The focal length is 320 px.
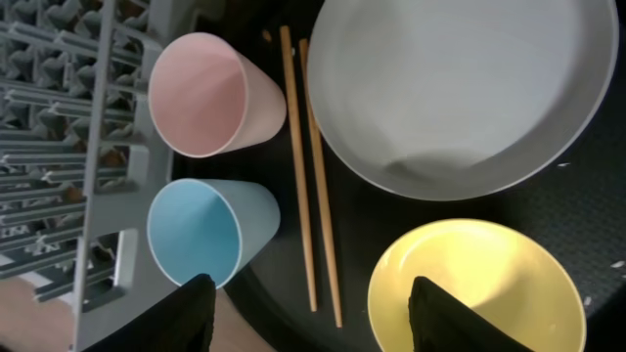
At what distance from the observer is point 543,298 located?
202 mm

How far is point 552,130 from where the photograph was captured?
20.7cm

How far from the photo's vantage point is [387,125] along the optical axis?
24.4 cm

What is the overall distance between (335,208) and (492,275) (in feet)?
0.410

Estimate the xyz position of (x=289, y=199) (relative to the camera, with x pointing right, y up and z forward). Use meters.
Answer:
(-0.019, -0.022, 0.278)

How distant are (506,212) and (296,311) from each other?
188 millimetres

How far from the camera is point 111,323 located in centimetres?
26.7

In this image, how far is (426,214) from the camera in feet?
0.791

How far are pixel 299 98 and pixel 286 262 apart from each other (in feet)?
0.473

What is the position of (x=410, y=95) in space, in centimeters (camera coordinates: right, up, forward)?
(7.5, 6.0, 23.7)

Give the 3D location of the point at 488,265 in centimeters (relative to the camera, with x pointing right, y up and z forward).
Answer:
(12.8, -6.5, 22.7)

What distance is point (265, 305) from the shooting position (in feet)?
0.957

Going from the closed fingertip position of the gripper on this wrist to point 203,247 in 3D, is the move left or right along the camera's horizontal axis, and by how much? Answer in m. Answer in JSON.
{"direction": "left", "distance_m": 0.080}

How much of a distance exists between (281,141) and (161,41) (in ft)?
0.393

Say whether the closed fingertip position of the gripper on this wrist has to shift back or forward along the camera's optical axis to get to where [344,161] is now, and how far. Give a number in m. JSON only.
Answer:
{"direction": "forward", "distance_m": 0.143}

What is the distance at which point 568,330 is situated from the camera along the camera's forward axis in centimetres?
18.2

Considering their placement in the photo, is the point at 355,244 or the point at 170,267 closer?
the point at 170,267

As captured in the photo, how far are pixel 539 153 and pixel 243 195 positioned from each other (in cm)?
20.0

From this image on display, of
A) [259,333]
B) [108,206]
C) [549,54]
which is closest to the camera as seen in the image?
[549,54]

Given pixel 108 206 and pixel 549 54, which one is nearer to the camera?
pixel 549 54

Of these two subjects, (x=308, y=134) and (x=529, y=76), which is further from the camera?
(x=308, y=134)

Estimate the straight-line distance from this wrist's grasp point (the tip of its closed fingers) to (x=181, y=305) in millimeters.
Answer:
37

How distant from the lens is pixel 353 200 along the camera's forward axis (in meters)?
0.259

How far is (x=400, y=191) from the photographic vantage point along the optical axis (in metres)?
0.231

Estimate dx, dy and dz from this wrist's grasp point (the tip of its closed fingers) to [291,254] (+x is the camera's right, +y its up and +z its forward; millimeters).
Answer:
(-16, -36, 186)

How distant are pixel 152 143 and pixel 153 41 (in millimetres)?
78

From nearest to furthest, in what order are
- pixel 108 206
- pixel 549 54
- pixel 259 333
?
pixel 549 54, pixel 108 206, pixel 259 333
